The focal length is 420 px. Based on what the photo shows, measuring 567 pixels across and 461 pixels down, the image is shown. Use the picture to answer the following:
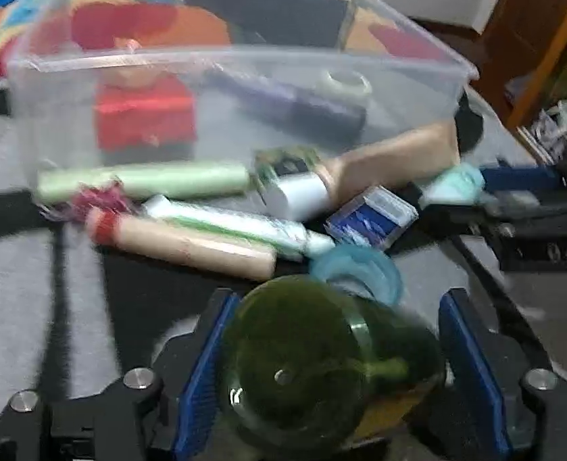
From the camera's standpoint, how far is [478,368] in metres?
0.078

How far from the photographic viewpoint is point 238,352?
0.092m

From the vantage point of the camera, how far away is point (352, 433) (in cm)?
7.9

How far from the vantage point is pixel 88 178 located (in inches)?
7.15

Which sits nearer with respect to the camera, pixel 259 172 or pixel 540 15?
pixel 259 172

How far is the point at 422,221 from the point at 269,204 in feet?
0.282

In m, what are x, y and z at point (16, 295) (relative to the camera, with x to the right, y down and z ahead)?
(-0.114, 0.029, 0.149)

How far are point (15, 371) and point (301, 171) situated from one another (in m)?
0.169

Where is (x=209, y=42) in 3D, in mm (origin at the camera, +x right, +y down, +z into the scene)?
(-64, -150, 310)

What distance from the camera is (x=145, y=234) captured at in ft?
0.559

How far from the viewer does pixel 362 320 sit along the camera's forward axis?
3.28 inches

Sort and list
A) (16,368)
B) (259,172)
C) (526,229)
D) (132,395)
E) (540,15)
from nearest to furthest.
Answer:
(132,395), (16,368), (526,229), (259,172), (540,15)

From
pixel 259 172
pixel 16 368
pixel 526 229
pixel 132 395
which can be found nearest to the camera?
pixel 132 395

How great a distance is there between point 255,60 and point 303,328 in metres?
0.133

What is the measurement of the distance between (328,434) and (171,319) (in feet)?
0.315

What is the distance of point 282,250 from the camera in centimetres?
18.3

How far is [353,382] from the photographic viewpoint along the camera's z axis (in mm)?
79

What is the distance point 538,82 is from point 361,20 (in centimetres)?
131.8

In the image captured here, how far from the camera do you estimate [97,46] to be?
11.03 inches

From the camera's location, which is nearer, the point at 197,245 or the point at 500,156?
the point at 197,245

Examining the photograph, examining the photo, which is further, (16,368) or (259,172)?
(259,172)

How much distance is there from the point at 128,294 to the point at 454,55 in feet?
0.774

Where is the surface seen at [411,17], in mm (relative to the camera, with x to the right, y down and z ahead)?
(711, -1222, 2083)
